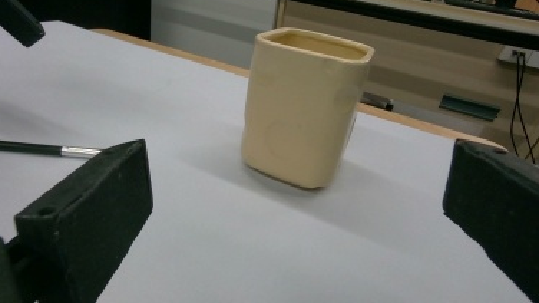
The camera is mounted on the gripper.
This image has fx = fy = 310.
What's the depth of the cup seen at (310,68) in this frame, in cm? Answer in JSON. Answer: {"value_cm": 20.3}
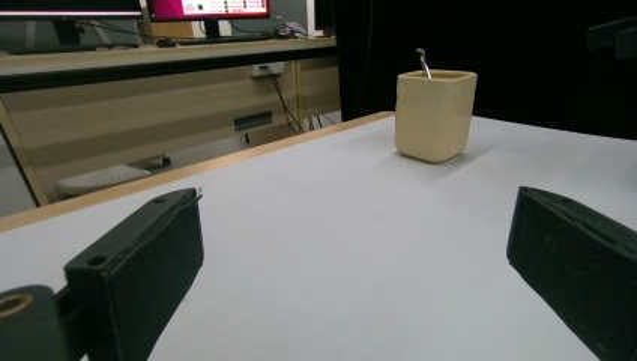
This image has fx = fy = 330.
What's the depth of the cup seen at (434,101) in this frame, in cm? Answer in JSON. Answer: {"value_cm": 39.8}
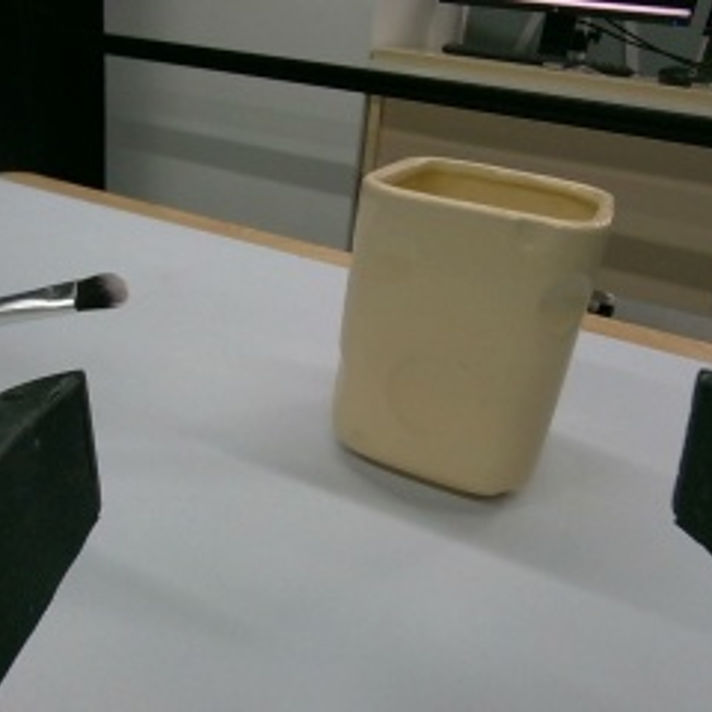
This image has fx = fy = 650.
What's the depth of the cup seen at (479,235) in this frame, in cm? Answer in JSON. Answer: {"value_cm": 19.8}
